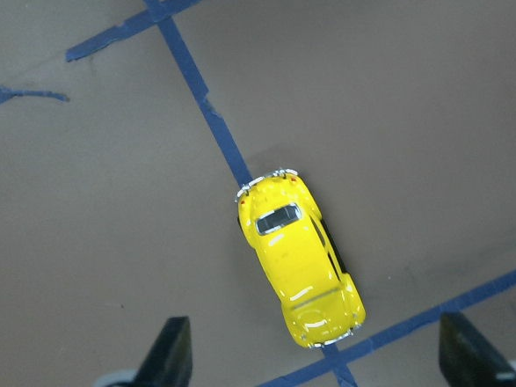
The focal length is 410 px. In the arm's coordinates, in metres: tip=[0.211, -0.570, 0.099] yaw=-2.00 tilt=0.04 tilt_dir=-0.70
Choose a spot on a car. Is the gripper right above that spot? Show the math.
Car: at (283, 226)
Where the gripper would land: (302, 270)
Error right in the image ≈ -0.010 m
Error up in the image ≈ 0.024 m
Image right, in the arm's axes = (cos(yaw), sin(yaw)) = (cos(-2.00), sin(-2.00)) = (-0.416, -0.909)
Image up, in the arm's axes = (-sin(yaw), cos(yaw)) = (0.909, -0.416)
Move = error right × image right + error up × image up = -0.010 × (-0.416, -0.909) + 0.024 × (0.909, -0.416) = (0.026, -0.001) m
Target = tip + move = (0.211, -0.570) + (0.026, -0.001) = (0.237, -0.571) m
Distance to move = √(0.026² + (-0.001)²) = 0.026 m
Lined up (within 0.02 m)? 0.026 ≥ 0.02, so no
